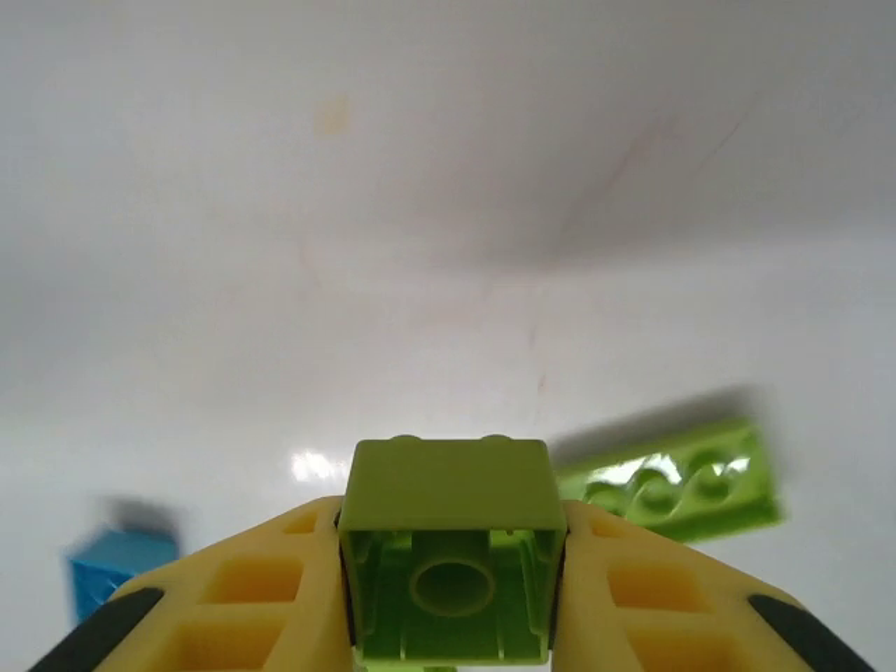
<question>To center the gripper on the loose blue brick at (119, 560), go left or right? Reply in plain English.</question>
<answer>It's left for the loose blue brick at (119, 560).</answer>
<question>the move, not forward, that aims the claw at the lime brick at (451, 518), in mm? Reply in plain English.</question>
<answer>Correction is 0 millimetres to the left and 18 millimetres up.</answer>
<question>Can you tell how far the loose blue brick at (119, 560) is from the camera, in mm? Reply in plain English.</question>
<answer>Roughly 201 millimetres.</answer>
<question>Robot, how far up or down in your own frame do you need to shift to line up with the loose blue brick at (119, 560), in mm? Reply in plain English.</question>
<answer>Offset is 92 millimetres down.</answer>
